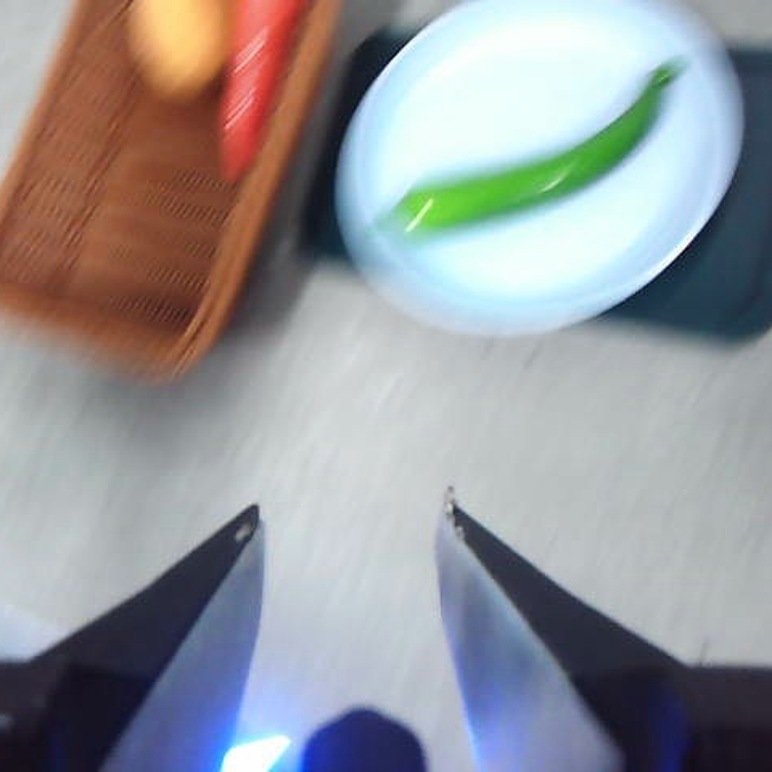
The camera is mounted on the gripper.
After a pan to centre the dark green tray @ <722, 288> that goes twice as far as needed, on which side of centre does the dark green tray @ <722, 288> end up, right or left?
(1) right (2) left
2

To get farther from the pepper @ <455, 201>, which way should the gripper slide sideways in the camera's view, right or left?
(1) left (2) right
1

To drag the dark green tray @ <722, 288> away from the centre of the photo, which way should it be pulled, right or left?
(1) right (2) left
1

